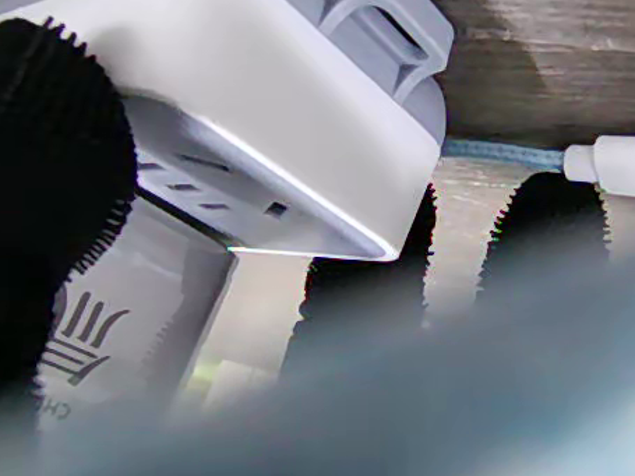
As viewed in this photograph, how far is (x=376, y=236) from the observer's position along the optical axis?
113 mm

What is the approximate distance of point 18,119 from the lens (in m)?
0.078

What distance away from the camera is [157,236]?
14.1cm

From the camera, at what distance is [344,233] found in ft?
0.377

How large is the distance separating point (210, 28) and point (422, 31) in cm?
2.7

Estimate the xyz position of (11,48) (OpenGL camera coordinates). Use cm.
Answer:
(-3.0, 1.9, -8.3)

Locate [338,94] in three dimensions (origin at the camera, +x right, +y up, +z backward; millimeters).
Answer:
(3, 19, -104)

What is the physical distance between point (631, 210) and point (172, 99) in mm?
83

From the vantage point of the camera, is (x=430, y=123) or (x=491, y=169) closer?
(x=430, y=123)

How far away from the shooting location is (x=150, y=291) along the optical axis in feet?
0.460

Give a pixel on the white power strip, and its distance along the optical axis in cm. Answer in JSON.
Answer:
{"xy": [233, 80], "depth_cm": 9.8}

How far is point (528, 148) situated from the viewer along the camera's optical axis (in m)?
0.127

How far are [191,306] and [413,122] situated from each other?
0.189ft

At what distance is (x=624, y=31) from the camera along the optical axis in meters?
0.089

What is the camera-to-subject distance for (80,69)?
86mm

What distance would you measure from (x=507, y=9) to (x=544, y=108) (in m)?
0.024
